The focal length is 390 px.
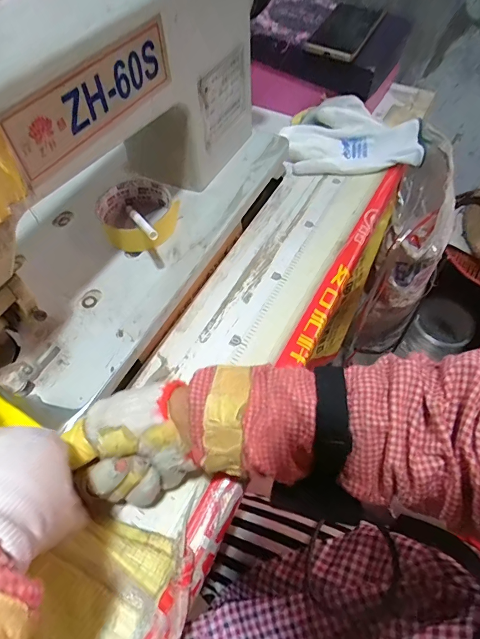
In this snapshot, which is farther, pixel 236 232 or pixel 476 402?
pixel 236 232

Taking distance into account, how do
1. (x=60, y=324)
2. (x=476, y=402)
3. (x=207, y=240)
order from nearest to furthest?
(x=476, y=402)
(x=60, y=324)
(x=207, y=240)

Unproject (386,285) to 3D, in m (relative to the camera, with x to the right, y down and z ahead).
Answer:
(0.322, -0.074, 0.854)

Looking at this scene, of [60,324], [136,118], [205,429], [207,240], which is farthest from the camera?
[207,240]

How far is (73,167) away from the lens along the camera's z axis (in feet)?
0.944

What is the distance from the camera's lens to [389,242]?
792 millimetres

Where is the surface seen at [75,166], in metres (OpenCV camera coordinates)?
(-0.123, -0.114, 0.288)

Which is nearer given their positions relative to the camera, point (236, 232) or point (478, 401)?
point (478, 401)

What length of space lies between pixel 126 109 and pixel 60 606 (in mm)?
371

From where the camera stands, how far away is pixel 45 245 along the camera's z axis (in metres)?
0.424

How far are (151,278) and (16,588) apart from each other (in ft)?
0.947

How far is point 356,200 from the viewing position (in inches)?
21.28

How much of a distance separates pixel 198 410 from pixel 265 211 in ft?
1.094

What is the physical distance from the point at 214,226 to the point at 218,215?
1.8 centimetres

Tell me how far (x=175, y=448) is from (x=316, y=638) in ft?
0.782

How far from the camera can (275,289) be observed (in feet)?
1.485

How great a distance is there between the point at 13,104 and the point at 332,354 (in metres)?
0.830

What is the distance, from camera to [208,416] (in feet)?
0.897

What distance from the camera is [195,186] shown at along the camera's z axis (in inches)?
18.23

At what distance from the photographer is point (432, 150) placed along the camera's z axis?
2.460ft

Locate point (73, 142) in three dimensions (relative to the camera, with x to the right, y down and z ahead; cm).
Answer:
(-12.0, -12.8, 28.0)

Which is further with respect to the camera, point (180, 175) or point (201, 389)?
point (180, 175)

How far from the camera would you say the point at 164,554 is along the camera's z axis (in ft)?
0.972
